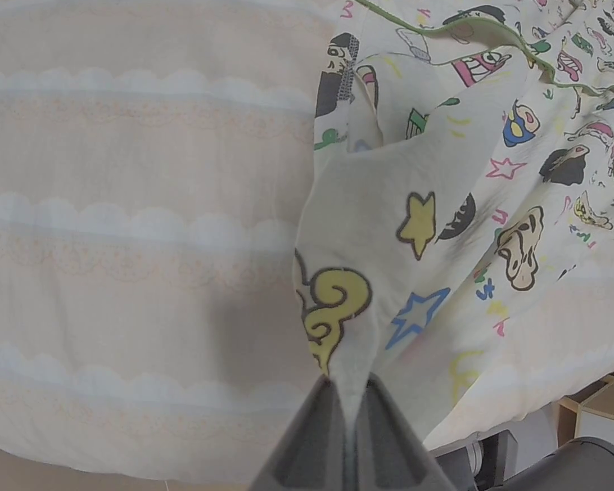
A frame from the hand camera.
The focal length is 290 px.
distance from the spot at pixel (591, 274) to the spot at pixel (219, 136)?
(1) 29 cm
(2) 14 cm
1

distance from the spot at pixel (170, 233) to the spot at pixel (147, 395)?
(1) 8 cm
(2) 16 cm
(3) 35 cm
1

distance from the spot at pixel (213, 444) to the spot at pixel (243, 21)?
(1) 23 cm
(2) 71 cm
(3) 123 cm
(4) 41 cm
1

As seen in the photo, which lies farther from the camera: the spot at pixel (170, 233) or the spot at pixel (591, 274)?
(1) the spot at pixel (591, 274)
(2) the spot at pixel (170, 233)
1

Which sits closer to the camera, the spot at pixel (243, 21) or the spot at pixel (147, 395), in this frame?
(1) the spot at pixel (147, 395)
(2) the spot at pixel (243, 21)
1

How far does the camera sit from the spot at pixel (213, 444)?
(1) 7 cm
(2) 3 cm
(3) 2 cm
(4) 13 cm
4

